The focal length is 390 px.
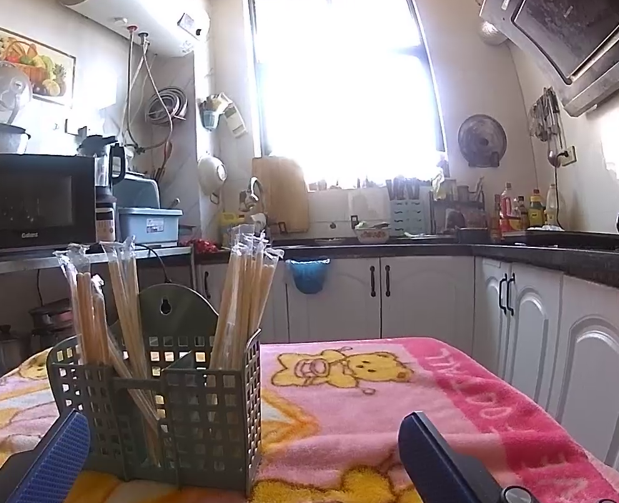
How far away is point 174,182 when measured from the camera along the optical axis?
203.6 centimetres

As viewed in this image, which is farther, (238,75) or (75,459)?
(238,75)

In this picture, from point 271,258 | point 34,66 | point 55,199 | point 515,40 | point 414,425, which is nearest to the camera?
point 414,425

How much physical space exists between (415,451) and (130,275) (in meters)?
0.295

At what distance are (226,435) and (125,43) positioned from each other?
2238mm

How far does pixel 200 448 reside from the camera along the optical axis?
0.256m

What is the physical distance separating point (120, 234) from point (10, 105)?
27.11 inches

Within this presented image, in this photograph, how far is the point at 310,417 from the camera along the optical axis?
393 mm

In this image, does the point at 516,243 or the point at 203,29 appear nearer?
the point at 516,243

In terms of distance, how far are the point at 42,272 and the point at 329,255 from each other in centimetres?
118.0

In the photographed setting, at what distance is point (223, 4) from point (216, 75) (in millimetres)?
646

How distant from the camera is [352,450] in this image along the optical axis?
30.8 centimetres

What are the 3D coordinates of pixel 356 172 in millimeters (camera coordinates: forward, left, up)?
(2262, -291, 476)

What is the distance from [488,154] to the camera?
1.968 m

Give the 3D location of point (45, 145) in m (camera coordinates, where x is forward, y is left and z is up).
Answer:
(1.276, 1.057, 0.487)

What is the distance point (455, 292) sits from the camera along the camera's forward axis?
1529 mm

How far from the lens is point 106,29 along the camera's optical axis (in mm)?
1613

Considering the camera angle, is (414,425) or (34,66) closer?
(414,425)

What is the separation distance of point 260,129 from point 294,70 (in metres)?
0.485

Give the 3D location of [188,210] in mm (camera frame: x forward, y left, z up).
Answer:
(2033, 653, 237)

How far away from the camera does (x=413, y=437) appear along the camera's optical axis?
97 millimetres

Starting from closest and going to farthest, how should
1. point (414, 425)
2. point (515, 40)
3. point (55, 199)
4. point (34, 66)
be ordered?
point (414, 425) → point (55, 199) → point (34, 66) → point (515, 40)

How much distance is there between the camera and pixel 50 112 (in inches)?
51.01
